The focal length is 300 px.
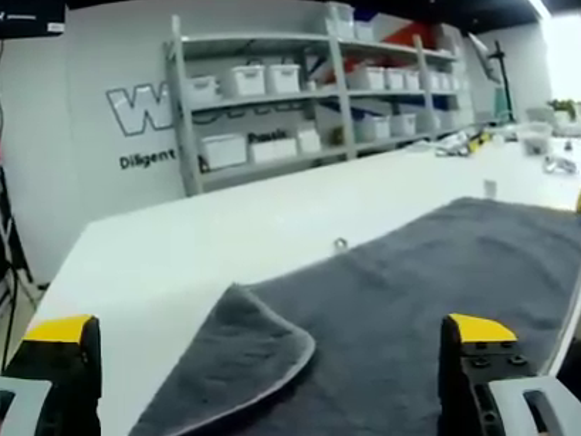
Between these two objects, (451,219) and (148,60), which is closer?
(451,219)

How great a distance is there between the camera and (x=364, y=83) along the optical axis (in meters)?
3.032

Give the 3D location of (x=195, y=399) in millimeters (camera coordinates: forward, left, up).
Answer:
(195, 69, -143)

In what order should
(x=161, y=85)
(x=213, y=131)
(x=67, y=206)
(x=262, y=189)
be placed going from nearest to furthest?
(x=262, y=189), (x=67, y=206), (x=161, y=85), (x=213, y=131)

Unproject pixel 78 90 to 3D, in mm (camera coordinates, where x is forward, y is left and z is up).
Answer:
(2061, 1919, 1126)

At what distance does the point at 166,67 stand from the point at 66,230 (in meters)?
1.809

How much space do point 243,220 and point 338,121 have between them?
3.090 metres

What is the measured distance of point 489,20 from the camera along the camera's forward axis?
3951 mm

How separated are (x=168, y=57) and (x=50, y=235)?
2.018 metres

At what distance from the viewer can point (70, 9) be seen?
1804mm

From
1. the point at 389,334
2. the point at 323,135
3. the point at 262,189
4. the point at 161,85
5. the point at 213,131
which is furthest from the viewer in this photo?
the point at 323,135

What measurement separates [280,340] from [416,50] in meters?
4.142

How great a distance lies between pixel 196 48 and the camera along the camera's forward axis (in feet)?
7.295

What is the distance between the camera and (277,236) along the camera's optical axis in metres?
0.573

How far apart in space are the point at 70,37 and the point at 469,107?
587.9 cm

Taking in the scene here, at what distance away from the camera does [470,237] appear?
0.409 m

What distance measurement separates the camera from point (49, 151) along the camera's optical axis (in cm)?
189.7

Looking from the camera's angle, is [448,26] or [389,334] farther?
[448,26]

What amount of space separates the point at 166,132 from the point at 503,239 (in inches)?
109.29

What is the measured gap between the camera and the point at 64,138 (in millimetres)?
1962

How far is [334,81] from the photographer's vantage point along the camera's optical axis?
11.098 feet

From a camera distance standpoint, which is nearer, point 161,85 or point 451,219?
point 451,219

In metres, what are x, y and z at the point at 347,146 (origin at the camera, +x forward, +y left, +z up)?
(2.868, -0.564, 0.686)
